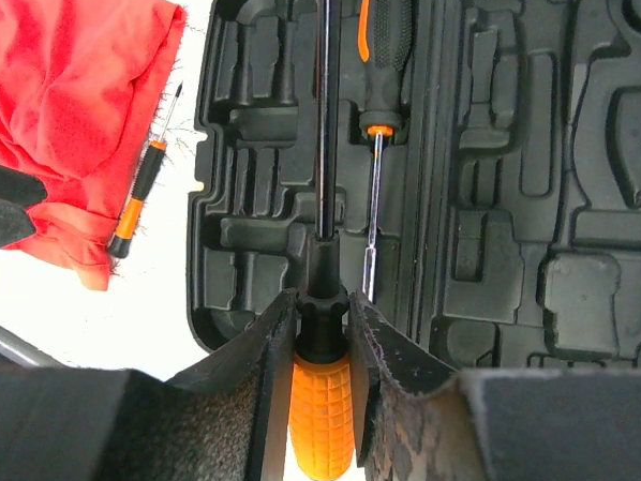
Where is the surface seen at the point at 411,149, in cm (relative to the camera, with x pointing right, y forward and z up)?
(5.0, 23.0, 5.0)

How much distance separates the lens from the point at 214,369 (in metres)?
0.079

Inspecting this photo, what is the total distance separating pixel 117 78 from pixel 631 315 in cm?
34.5

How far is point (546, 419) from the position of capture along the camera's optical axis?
0.031 metres

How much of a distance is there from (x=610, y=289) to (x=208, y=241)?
23.1cm

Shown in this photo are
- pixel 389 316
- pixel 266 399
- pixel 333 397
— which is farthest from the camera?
pixel 389 316

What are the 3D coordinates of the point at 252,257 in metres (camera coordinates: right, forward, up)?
(-0.044, 0.273, -0.011)

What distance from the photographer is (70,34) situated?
33.1cm

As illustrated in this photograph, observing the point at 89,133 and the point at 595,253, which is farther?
the point at 89,133

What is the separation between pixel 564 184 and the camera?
8.70 inches

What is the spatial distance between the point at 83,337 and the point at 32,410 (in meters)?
0.367

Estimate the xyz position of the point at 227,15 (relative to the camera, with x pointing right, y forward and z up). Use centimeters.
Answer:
(-6.1, 27.9, 14.9)

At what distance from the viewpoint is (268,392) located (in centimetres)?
8.6

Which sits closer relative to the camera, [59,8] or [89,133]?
[89,133]

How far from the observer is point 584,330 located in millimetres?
201

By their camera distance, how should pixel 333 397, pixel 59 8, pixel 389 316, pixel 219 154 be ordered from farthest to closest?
pixel 59 8 > pixel 219 154 > pixel 389 316 > pixel 333 397

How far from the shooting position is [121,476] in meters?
0.033

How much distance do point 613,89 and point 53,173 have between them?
1.244ft

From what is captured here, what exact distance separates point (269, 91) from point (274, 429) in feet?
0.720

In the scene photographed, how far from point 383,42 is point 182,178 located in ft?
0.570

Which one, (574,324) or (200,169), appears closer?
(574,324)

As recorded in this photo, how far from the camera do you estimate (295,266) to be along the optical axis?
260 mm

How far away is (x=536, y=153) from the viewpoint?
227 mm
